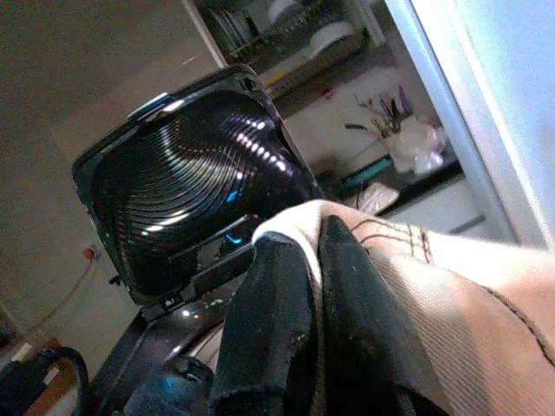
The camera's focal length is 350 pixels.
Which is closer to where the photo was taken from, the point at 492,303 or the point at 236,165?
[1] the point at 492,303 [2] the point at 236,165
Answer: 1
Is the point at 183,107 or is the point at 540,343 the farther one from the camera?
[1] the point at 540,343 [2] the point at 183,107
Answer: 2
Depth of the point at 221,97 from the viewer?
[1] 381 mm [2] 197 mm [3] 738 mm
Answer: 3
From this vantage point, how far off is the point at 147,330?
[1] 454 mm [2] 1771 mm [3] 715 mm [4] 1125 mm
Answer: 3
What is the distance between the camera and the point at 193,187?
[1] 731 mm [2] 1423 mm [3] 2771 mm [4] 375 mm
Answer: 1
